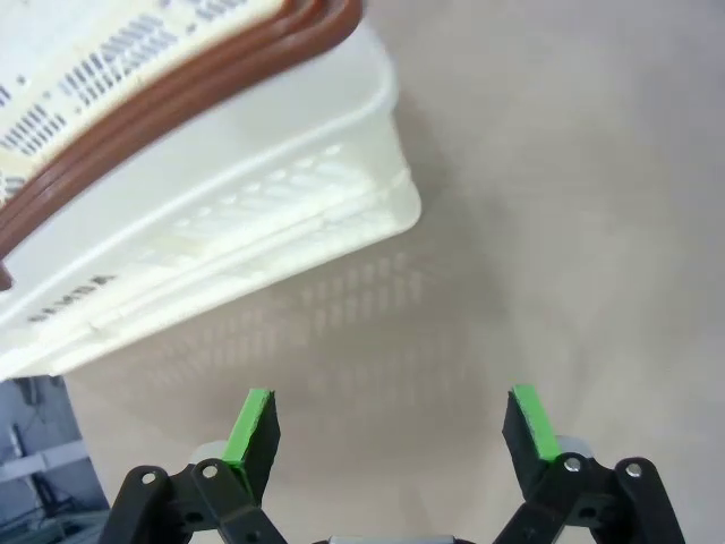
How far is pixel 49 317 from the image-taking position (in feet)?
0.610

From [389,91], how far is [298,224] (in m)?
0.091

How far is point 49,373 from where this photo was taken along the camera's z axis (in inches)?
11.94

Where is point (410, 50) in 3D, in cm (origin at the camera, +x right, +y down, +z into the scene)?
(3.8, -17.7, 28.3)

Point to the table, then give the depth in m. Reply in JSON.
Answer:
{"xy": [566, 169], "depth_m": 0.252}

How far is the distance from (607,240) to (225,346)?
28.0 centimetres

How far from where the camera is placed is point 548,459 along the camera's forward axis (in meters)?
0.093

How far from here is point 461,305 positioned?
25.9 cm

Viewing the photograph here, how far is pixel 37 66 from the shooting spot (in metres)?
0.239

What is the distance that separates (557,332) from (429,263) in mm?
96

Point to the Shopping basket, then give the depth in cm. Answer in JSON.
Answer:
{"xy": [227, 231], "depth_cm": 17.3}

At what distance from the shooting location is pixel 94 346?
0.919 feet

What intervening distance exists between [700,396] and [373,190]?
274mm

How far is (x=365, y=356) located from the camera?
0.879ft

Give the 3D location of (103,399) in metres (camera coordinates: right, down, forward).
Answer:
(-0.232, 0.108, 0.309)

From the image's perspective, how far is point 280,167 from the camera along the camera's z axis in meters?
0.117

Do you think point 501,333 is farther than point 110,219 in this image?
Yes

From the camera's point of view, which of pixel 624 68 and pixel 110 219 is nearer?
pixel 110 219
